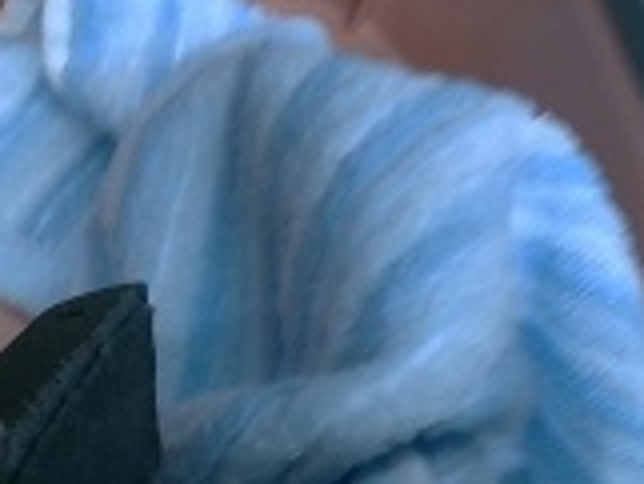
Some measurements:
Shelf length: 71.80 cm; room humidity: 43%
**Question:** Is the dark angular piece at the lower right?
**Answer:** No, it's at the lower left.

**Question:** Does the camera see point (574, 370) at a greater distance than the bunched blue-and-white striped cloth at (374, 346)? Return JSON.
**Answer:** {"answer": true}

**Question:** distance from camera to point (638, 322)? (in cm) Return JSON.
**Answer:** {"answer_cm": 16.3}

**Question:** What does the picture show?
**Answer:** A blurry close-up of a crumpled, soft fabric in blue and white stripes on a brownish surface, with a dark angular piece at the lower left.

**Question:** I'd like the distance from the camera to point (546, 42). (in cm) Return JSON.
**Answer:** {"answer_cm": 19.4}

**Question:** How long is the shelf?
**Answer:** 71.80 cm

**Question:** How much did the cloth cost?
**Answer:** The photo can't show what the cloth cost.

